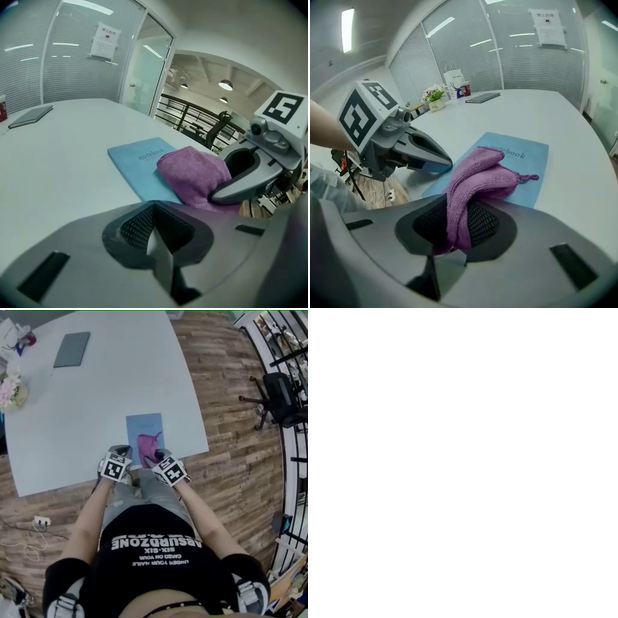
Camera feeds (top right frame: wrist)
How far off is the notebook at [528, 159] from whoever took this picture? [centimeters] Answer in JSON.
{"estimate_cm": 14.0}
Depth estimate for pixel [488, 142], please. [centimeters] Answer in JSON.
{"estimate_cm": 20.3}
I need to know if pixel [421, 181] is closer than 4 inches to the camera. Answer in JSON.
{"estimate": false}
